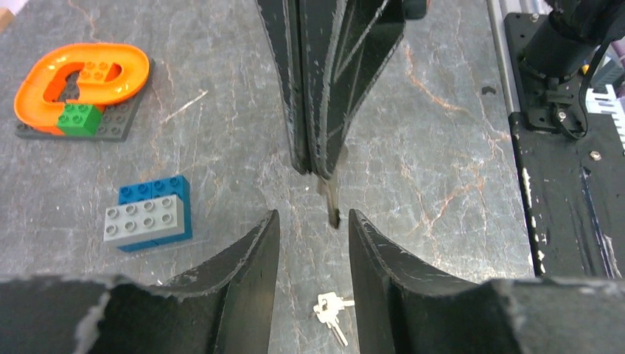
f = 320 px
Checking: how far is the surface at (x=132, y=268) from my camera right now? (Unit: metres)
Approximately 0.303 m

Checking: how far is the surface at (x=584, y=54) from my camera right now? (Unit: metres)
Approximately 0.349 m

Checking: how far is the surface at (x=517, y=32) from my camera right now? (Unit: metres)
Approximately 0.427 m

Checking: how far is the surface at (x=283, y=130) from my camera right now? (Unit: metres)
Approximately 0.372 m

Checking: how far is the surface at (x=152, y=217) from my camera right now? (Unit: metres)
Approximately 0.284 m

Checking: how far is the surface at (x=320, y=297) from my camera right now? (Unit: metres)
Approximately 0.283 m

